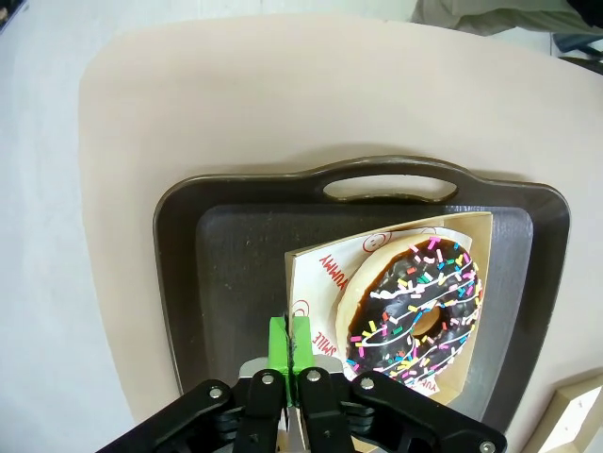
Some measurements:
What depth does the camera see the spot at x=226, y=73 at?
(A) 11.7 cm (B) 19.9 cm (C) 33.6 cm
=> (B)
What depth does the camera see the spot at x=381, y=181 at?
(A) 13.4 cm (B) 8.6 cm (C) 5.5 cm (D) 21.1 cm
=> (D)
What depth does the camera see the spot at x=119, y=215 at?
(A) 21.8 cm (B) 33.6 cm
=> (A)
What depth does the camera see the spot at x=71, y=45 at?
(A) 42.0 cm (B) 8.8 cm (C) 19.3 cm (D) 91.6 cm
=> (D)
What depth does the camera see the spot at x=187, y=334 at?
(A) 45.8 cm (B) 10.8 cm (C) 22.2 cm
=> (C)
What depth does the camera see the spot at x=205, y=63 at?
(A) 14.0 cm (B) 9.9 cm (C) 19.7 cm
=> (C)
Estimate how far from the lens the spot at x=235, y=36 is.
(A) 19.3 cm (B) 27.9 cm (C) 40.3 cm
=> (A)
